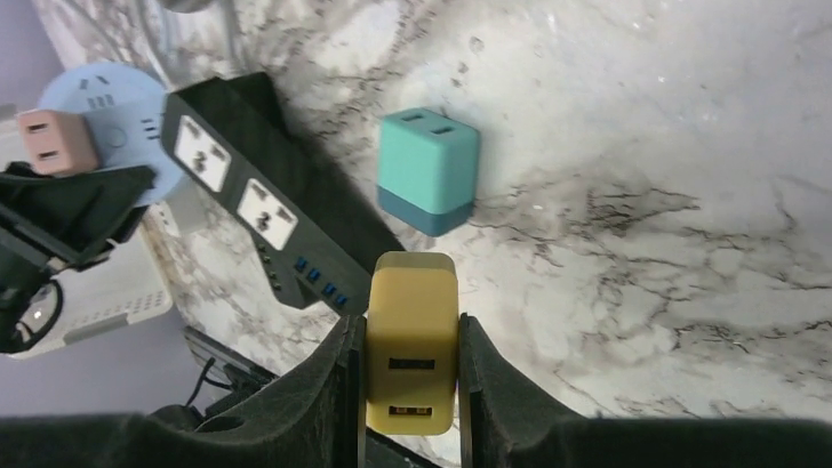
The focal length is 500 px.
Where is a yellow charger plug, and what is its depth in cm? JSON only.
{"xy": [414, 303], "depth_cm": 13.7}
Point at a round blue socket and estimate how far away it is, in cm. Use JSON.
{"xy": [108, 91], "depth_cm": 36.3}
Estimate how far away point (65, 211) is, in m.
0.366
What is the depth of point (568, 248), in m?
0.203
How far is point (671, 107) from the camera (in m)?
0.153
